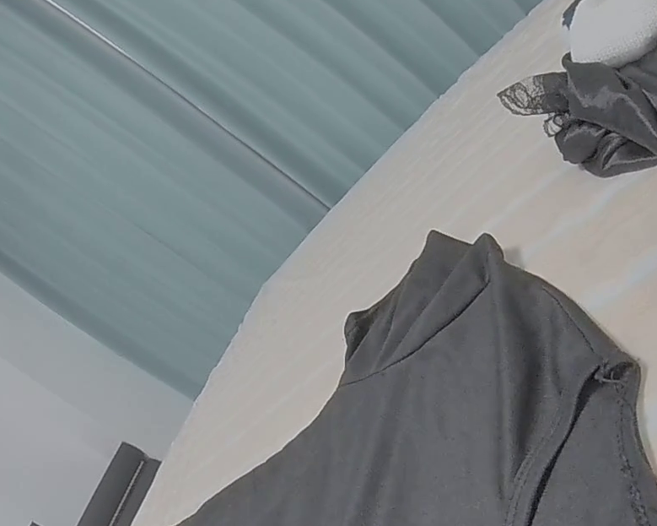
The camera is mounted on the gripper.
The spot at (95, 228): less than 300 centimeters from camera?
yes
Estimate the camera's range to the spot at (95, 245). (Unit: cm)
211.9 centimeters
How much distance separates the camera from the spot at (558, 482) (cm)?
13.6 centimeters
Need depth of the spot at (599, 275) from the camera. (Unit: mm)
198 millimeters
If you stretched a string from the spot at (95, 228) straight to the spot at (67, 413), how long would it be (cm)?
104.2 centimeters
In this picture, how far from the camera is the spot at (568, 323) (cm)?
18.3 centimeters
